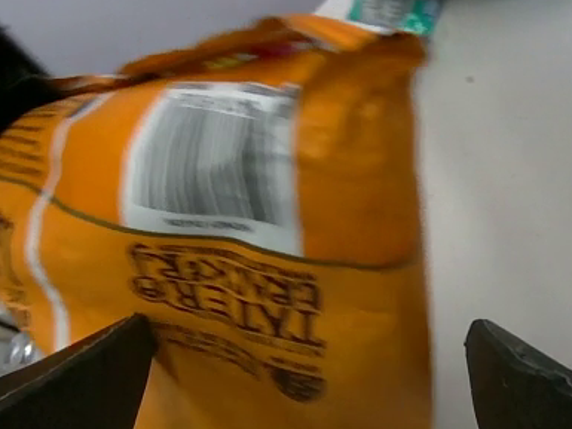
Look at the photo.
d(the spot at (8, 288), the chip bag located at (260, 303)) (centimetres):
9.1
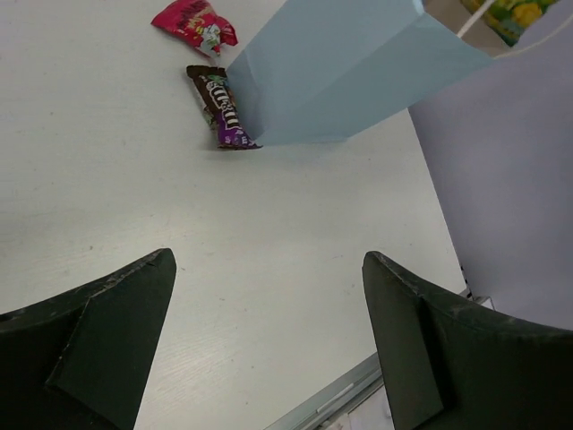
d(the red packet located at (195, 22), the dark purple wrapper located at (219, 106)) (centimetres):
11.3
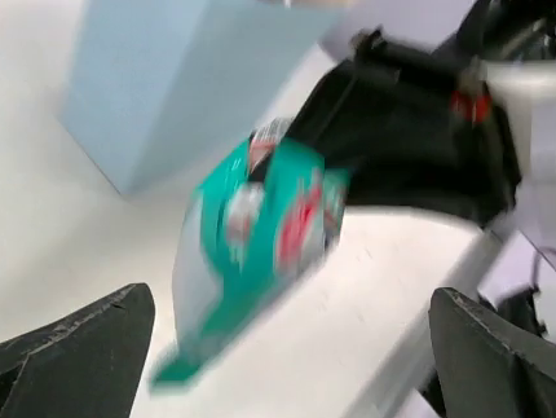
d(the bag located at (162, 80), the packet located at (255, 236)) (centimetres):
24.9
